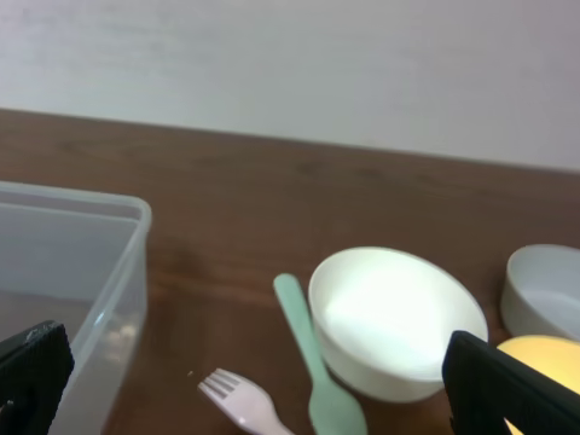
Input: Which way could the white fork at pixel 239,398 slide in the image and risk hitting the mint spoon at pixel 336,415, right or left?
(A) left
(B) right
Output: (B)
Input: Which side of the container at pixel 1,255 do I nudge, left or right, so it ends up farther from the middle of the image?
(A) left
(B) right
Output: (B)
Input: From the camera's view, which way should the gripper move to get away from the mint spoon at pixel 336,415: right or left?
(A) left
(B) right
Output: (A)
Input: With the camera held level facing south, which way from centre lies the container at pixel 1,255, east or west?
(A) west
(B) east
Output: (B)
